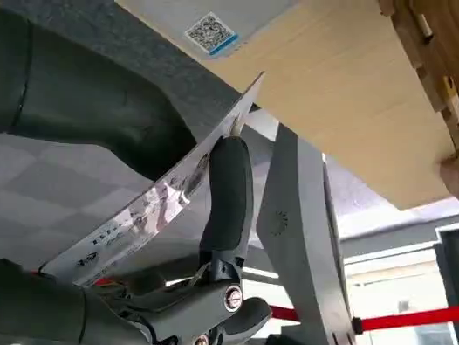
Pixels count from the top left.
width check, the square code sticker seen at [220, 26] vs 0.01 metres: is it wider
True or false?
True
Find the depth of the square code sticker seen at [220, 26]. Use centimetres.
Looks like 21.7 centimetres.
